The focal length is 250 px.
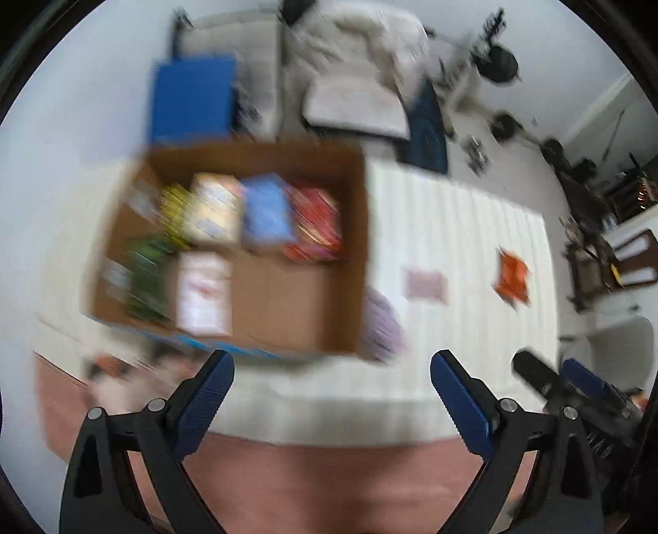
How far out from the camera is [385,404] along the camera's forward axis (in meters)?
0.316

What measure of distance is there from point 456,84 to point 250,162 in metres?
1.851

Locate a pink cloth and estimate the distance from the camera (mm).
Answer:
(329, 481), 273 mm

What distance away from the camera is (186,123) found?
0.603 metres

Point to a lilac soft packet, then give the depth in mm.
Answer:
(383, 325), 346 mm

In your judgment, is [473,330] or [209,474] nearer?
[209,474]

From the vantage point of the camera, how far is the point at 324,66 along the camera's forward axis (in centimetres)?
83.9

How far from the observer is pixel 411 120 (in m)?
1.254

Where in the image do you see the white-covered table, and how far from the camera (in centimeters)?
[452, 230], 40.7 centimeters

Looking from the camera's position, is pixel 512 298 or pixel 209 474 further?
pixel 512 298

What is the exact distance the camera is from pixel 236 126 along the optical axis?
776mm

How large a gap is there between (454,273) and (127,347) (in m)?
0.541

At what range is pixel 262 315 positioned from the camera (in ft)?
1.063

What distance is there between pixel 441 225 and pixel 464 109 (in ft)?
6.986

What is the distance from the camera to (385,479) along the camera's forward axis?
0.281 m

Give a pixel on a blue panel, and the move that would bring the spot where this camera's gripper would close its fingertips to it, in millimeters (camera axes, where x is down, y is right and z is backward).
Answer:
(193, 99), offset (-612, -442, -440)

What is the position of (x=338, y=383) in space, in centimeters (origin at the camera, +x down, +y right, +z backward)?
(14.3, 1.1, -31.8)

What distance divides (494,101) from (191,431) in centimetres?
264.9

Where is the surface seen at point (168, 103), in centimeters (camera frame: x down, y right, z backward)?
(-56.8, -53.0, -54.3)

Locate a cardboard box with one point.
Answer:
(354,247)

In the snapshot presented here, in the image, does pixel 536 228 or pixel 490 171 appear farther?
pixel 490 171

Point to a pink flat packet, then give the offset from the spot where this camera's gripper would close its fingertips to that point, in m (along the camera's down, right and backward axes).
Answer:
(426, 284), offset (-0.023, 0.148, -0.241)

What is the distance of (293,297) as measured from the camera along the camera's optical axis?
33.6 centimetres
